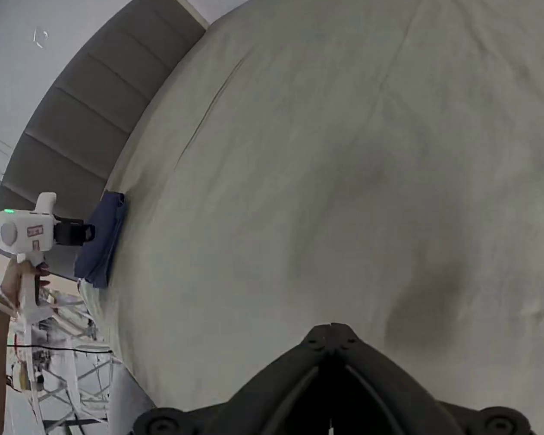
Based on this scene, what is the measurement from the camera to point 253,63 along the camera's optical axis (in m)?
0.343

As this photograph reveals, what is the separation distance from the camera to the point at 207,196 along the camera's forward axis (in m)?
0.260

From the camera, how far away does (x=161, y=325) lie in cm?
24.2

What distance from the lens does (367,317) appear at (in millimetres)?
125

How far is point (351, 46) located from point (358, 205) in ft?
0.667

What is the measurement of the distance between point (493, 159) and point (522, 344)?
11.3cm

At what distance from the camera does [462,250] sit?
104 mm

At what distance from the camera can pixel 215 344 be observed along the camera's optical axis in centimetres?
18.8

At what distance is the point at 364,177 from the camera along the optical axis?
0.157 meters

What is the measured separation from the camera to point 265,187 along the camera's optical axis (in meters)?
0.211

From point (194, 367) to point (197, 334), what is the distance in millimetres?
32

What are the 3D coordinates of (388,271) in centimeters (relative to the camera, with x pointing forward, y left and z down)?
(12.7, -6.6, 3.1)

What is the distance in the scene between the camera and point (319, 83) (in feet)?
0.744

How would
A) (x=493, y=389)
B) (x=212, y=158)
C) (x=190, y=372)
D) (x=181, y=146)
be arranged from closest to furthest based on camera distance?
1. (x=493, y=389)
2. (x=190, y=372)
3. (x=212, y=158)
4. (x=181, y=146)

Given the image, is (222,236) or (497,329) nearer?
(497,329)

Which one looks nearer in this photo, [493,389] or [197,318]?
[493,389]

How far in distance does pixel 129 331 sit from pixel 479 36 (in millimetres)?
539

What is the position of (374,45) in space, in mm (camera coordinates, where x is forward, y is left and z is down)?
(206, -98, -187)

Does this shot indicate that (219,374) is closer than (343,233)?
No

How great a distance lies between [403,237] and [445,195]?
0.038 metres

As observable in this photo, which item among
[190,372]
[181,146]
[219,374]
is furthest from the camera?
[181,146]

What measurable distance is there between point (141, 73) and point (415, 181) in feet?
3.162

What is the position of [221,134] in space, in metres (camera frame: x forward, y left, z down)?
(0.296, 0.066, -0.102)
